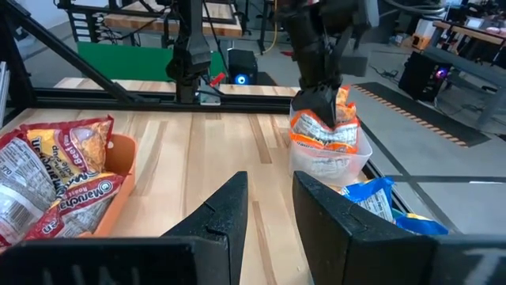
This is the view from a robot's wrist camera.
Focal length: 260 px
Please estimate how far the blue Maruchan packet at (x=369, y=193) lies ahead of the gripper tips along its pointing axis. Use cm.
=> About 15.3 cm, forward only.
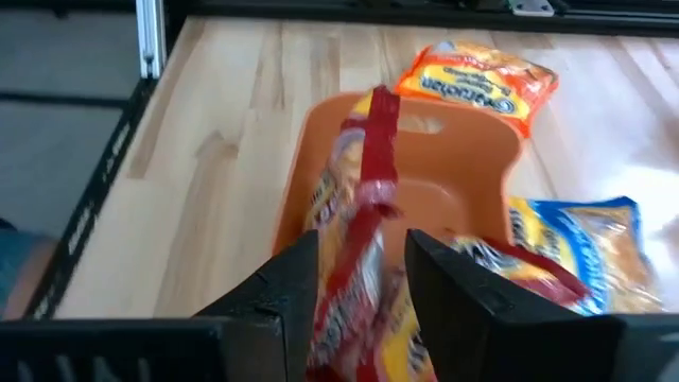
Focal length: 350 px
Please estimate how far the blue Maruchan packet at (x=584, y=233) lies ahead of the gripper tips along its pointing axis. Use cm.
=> About 11.1 cm, forward only.
